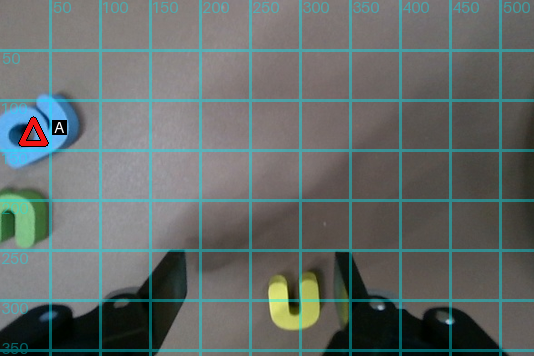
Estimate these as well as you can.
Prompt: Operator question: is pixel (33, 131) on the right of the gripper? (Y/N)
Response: N.

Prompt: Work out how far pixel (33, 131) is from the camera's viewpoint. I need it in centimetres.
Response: 16.0

